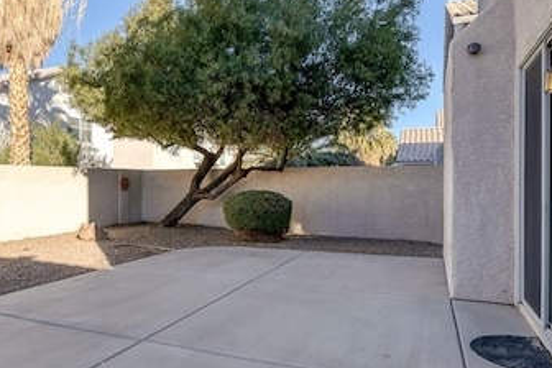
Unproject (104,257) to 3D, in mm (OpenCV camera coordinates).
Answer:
(-3203, 1359, 8449)

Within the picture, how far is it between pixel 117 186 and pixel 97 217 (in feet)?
3.96

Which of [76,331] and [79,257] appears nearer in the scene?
[76,331]

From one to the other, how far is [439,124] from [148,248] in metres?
19.5

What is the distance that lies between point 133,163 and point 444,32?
13.6 m

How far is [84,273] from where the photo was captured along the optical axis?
6985mm

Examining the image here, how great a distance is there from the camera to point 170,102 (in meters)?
9.86

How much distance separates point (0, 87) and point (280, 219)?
479 inches

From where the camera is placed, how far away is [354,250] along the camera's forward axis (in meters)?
9.87

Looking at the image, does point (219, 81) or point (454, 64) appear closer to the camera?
point (454, 64)

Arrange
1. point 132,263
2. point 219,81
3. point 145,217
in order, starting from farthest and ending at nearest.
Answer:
point 145,217
point 219,81
point 132,263

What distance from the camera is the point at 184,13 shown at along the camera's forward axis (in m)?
9.80

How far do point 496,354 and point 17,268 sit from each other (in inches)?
264

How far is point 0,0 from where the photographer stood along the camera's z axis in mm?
9669

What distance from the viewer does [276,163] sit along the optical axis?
12.8m

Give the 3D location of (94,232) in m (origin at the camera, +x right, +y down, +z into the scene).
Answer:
(-4.19, 1.11, 10.43)

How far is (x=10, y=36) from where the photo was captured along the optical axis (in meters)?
9.91

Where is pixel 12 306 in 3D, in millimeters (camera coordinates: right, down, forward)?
(-3007, 1394, 5085)

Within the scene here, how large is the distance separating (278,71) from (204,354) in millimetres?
6687

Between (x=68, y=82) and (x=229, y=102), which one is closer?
(x=229, y=102)

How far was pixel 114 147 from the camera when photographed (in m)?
19.9

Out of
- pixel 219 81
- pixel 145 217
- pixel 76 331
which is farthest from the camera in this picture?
pixel 145 217

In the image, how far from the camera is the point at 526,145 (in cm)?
529
